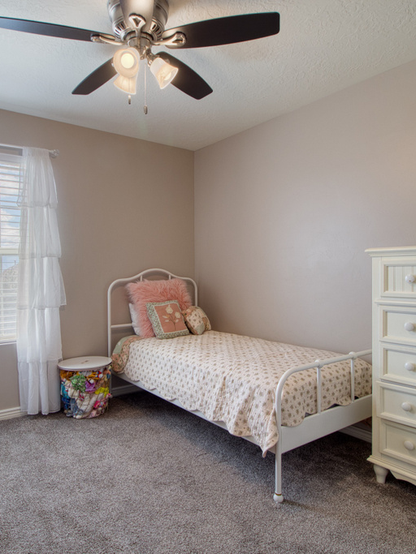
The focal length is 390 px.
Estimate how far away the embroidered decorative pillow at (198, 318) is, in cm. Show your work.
Edges: (190, 306), (203, 333)
Physical size: about 28.0 cm
Apparent size = sqrt((203 - 190)^2 + (333 - 306)^2) = 30 px
Depth = focal length * physical size / apparent size = 390 * 28.0 / 30 = 364.0 cm
